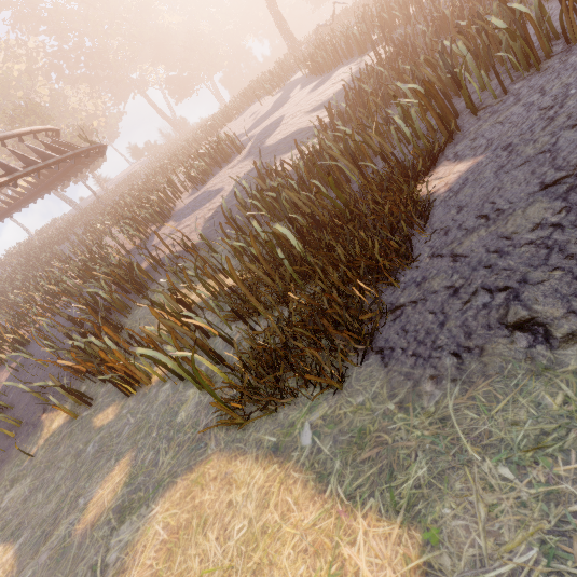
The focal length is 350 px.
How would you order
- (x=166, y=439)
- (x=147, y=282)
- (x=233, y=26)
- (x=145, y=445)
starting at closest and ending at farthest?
(x=166, y=439) < (x=145, y=445) < (x=147, y=282) < (x=233, y=26)

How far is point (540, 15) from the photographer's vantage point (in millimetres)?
5704

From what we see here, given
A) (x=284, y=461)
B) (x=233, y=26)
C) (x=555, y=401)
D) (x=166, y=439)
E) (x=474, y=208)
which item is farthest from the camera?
(x=233, y=26)

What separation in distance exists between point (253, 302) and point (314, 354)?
1.86m

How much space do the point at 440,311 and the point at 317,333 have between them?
4.12 feet

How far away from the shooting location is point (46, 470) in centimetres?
646

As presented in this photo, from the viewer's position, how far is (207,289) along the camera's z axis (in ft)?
23.6

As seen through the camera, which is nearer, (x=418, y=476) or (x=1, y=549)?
(x=418, y=476)

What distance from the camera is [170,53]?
2114 inches

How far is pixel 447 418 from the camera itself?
2.09 meters

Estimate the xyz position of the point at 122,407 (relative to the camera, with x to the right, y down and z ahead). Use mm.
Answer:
(-3011, 2138, 6414)

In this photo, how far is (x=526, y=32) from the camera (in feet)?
16.6

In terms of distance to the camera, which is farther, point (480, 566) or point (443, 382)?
point (443, 382)

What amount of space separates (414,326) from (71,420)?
7649 millimetres

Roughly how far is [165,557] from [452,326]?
2.90 m

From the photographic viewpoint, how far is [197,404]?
4513 mm

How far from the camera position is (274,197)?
8.33 metres

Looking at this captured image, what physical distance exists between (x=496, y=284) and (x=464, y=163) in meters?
2.64

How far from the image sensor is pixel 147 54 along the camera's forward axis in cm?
5913

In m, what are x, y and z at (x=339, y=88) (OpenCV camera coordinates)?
(2.09, -8.21, 13.79)

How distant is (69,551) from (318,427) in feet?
11.1

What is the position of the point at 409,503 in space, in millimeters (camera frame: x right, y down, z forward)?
(651, 1147, 1892)

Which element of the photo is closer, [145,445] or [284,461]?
[284,461]
